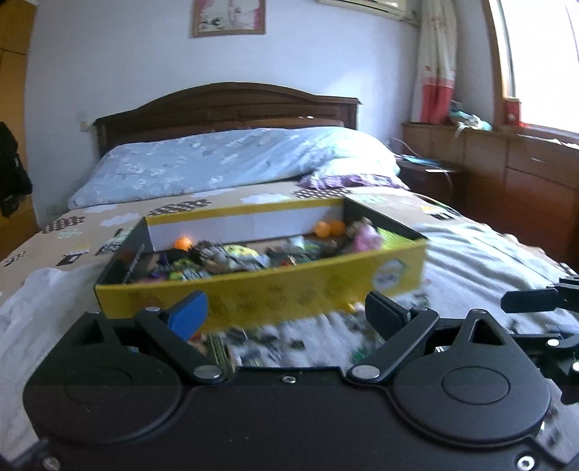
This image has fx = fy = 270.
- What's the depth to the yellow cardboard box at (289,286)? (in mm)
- 343 mm
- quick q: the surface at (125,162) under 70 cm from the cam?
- No
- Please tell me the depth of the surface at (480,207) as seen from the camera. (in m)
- 1.406 m
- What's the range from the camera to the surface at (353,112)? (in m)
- 2.028 m
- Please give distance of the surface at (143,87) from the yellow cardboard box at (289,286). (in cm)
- 207.7 cm
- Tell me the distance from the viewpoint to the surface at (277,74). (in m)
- 1.851 m
